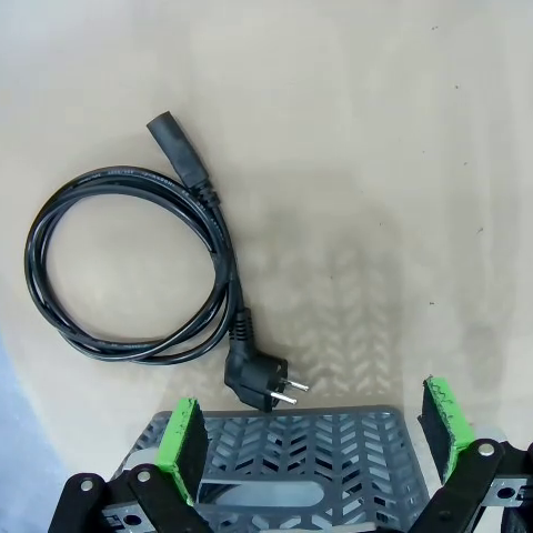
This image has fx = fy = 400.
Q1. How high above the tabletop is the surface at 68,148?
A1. 0.000 metres.

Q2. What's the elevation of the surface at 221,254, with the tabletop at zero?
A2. 0.016 metres.

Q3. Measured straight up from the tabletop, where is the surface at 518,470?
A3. 0.170 metres.

